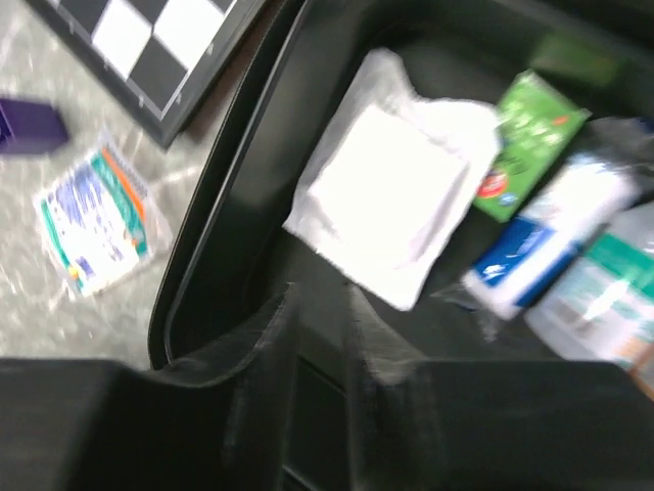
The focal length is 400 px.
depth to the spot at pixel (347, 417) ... 24.3 centimeters
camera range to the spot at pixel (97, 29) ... 25.4 centimeters
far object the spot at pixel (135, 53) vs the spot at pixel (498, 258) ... the spot at pixel (135, 53)
